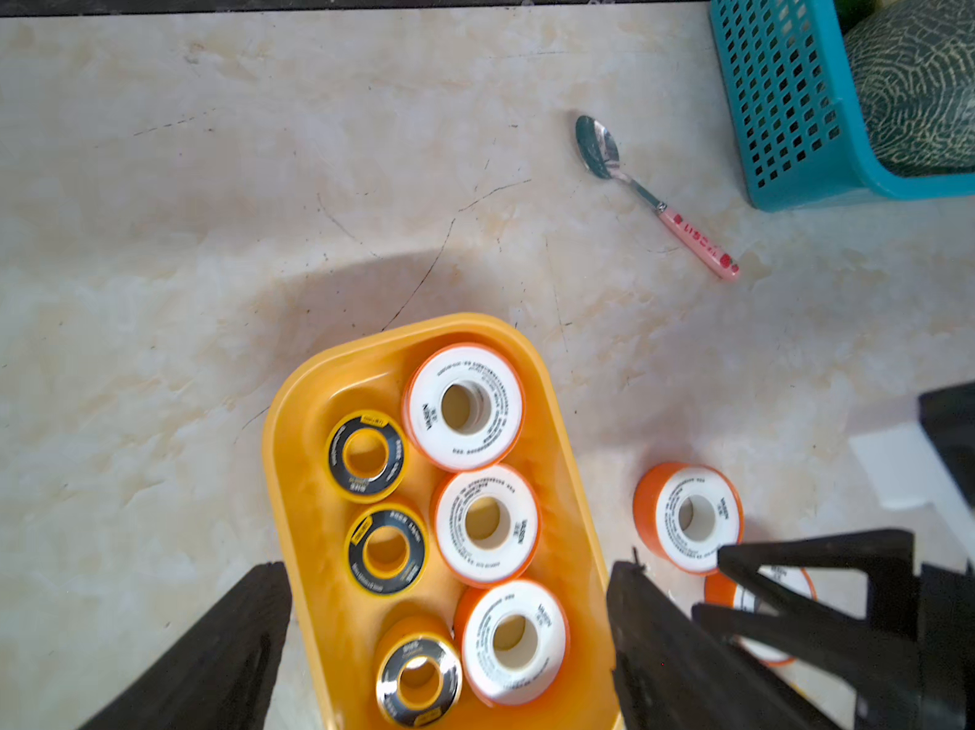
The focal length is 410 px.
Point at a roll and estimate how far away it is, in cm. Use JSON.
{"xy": [464, 396], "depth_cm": 26.7}
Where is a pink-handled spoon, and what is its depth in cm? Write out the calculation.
Pixel: (596, 142)
Edges: (575, 126), (724, 279)
Size in the image = √((724 - 575)² + (279 - 126)²) = 214 px
Actual size ≈ 16.6 cm
Depth = focal length × actual size / size in the image = 410 × 16.6 / 214 = 31.8 cm
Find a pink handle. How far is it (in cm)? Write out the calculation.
Pixel: (707, 250)
Edges: (664, 208), (736, 278)
Size in the image = √((736 - 664)² + (278 - 208)²) = 100 px
Actual size ≈ 7.8 cm
Depth = focal length × actual size / size in the image = 410 × 7.8 / 100 = 32.0 cm
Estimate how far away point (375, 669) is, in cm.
24.8
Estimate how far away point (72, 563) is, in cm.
24.4
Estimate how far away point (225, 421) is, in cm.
26.7
